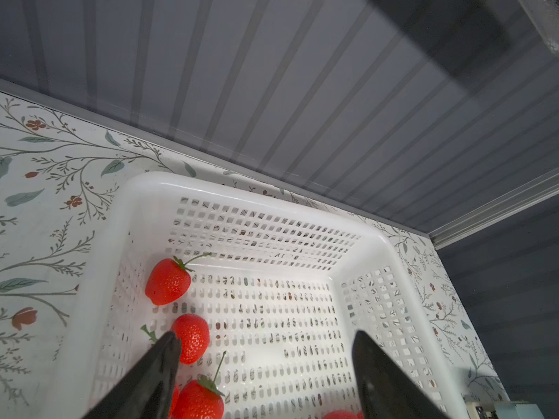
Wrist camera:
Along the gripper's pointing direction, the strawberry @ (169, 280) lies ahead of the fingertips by 4.6 inches.
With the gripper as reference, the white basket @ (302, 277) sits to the right.
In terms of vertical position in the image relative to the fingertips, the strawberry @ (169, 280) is further up.
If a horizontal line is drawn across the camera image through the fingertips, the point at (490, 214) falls above it.
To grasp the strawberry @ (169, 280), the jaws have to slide left.
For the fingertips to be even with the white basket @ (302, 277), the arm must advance 8.4 inches.
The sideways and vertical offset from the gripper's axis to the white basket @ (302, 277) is 2.3 inches to the right and 6.3 inches down.
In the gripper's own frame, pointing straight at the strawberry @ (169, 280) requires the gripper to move down.
